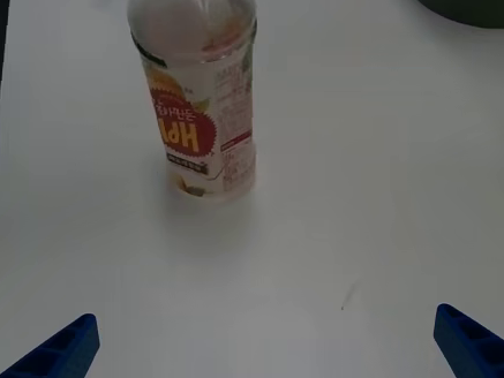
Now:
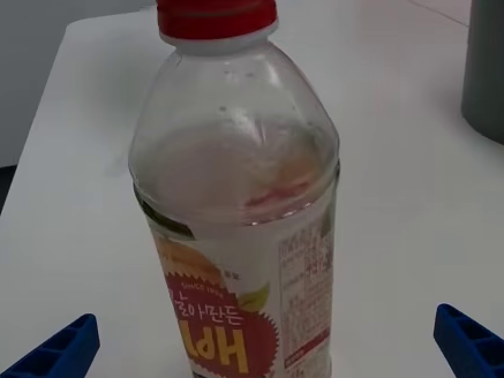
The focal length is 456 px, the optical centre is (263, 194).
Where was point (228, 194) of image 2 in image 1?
[186, 44]
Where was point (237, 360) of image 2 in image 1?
[192, 143]
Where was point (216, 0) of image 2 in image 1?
out of view
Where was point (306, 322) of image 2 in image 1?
[234, 123]
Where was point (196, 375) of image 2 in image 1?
[168, 154]
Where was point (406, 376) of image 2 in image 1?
[306, 170]
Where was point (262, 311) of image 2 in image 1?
[205, 113]
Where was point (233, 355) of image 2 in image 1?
[190, 140]
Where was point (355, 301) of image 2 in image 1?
[282, 121]
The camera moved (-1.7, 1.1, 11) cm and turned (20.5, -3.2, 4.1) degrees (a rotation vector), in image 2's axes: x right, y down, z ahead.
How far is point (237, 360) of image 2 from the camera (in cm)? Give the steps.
In image 1: (192, 143)
Lens distortion: small
Corrected for the turn = (192, 143) rotated by (-20.5, 3.2, -4.1) degrees = (219, 313)
Disparity in y = 313 - 360 = -47 px
Pixels from centre = 313 - 194 = 119 px
Depth = (focal length · move down - pixels from centre · move ahead) / disparity = (456 · 1.1 - 119 · 11) / (-47) = (501.6 - 1309) / (-47) = -807.4 / (-47) = 17.2 cm
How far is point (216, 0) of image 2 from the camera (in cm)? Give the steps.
In image 1: out of view, so can't triangulate
Estimated depth ≈ 10.5 cm
